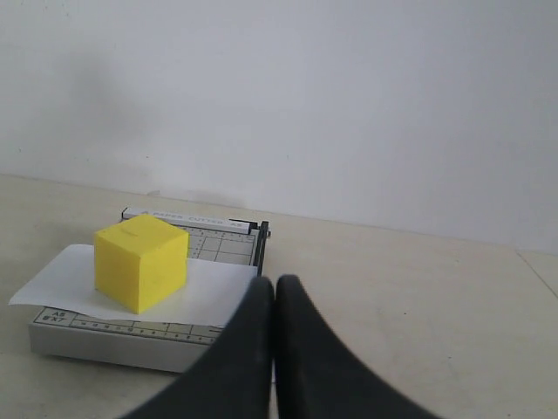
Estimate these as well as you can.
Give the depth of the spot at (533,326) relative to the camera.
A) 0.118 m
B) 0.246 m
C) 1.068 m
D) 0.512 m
D)
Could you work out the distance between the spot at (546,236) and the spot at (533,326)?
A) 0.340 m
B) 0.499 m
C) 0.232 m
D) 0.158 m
C)
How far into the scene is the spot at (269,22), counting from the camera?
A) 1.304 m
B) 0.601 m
B)
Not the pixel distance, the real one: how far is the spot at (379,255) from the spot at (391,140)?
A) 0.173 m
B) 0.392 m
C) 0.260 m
A)
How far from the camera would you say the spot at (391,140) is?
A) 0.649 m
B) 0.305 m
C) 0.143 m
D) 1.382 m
A)
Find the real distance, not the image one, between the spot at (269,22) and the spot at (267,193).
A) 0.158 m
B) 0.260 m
B)
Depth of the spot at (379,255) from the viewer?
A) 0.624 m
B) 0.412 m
A)
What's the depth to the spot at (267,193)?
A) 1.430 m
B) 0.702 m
B)
